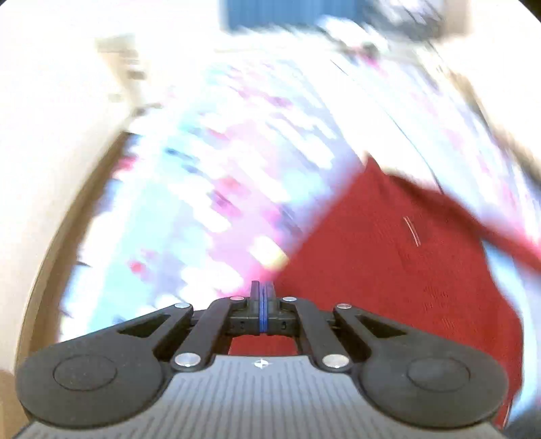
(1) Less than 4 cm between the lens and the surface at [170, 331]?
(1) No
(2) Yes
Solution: 1
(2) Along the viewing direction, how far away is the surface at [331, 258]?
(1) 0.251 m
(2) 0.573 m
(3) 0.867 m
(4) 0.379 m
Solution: 4
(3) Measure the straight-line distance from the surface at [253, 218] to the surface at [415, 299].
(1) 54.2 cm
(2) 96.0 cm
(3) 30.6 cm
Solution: 3
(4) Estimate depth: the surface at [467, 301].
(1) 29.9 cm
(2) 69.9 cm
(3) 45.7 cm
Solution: 1
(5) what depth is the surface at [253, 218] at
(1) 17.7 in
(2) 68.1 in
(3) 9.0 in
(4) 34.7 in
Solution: 1
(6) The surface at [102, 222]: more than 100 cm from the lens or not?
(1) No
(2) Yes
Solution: 1
